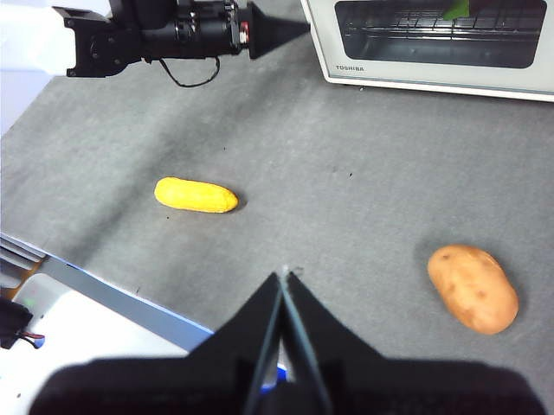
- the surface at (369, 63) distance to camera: 53 centimeters
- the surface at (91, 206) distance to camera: 65 centimeters
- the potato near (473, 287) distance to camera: 36 centimeters
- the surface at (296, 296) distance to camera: 11 centimeters
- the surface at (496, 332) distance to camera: 35 centimeters
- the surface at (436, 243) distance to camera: 44 centimeters
